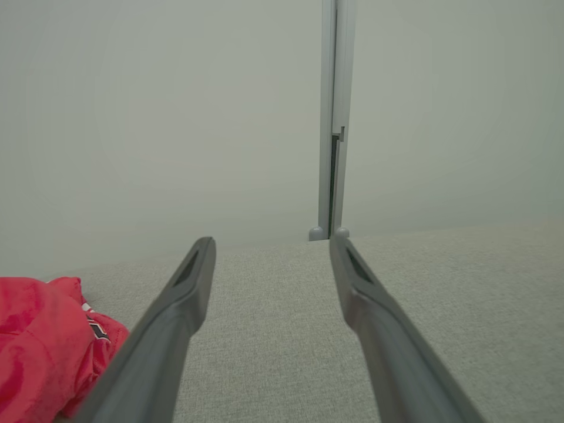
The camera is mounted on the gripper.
dist the surface at <305, 142> to the surface at <54, 316> - 60.8 cm
sensor-to-surface at <491, 170> distance - 78.3 cm
depth to the surface at <54, 316> - 20.1 cm
range to the surface at <128, 387> - 5.4 cm
nearest pick (the surface at <305, 142>, the surface at <181, 292>) - the surface at <181, 292>
the surface at <271, 120> observed depth - 67.7 cm
true distance the surface at <491, 170> to the surface at <181, 292> - 93.9 cm
the surface at <31, 318> camera range - 21.1 cm
